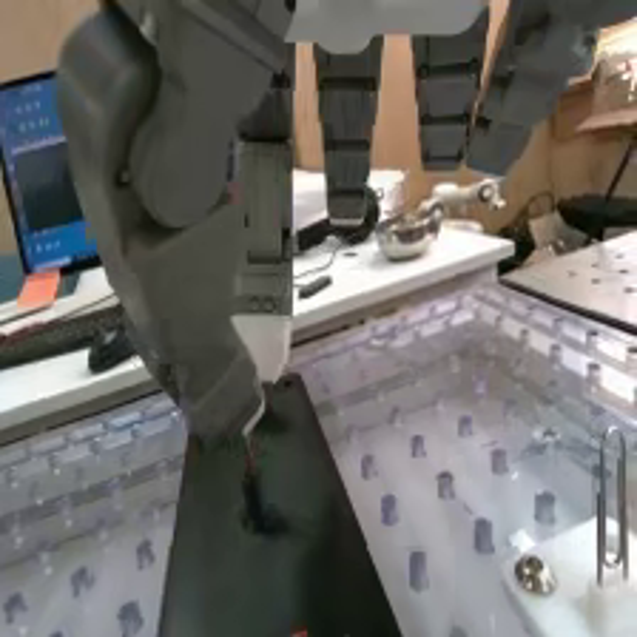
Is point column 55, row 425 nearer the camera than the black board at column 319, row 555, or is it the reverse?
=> The black board at column 319, row 555
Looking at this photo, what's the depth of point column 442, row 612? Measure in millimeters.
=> 115mm
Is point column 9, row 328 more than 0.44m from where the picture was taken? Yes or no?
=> Yes
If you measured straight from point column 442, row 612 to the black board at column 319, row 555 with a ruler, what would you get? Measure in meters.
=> 0.039m
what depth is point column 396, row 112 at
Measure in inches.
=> 94.7in
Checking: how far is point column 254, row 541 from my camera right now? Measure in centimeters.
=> 14.0cm
